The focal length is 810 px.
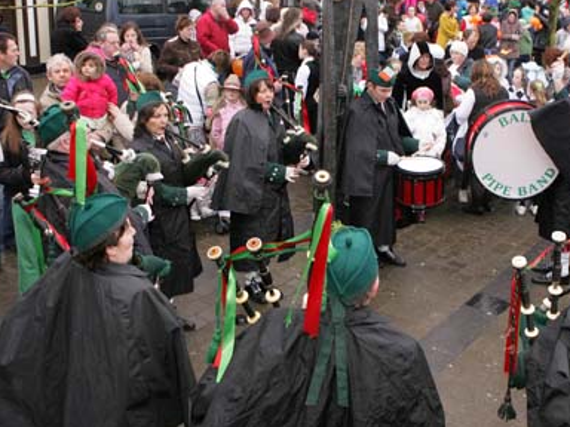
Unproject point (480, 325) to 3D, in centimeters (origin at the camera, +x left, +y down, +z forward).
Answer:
(-161, 92, 669)

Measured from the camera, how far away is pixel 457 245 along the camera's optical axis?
28.1ft

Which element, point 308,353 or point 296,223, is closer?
point 308,353

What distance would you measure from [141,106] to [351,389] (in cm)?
348

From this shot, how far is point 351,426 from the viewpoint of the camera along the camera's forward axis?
293cm

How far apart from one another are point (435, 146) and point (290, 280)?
216 cm

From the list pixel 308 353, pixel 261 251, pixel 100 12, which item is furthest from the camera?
pixel 100 12

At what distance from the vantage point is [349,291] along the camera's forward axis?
2.99m

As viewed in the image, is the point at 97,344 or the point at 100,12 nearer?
the point at 97,344

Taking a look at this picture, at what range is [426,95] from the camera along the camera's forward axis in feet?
27.7

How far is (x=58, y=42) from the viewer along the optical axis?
1122 centimetres

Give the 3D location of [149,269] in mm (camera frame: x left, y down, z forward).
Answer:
(757, 309, 4549)

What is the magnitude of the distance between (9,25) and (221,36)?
7161 mm

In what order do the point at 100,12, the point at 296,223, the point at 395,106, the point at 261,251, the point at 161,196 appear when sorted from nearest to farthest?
the point at 261,251 < the point at 161,196 < the point at 395,106 < the point at 296,223 < the point at 100,12

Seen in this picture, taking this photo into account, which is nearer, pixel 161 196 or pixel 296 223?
pixel 161 196

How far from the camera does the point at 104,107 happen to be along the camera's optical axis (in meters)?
7.33

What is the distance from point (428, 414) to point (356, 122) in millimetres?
4314

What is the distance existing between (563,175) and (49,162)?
171 inches

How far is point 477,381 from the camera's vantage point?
19.0ft

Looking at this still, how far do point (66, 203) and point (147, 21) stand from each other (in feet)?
38.4

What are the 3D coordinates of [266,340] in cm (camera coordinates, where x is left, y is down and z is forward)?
(7, 47, 301)

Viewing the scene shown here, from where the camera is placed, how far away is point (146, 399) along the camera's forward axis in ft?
11.4

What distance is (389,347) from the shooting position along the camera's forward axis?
2.97 meters
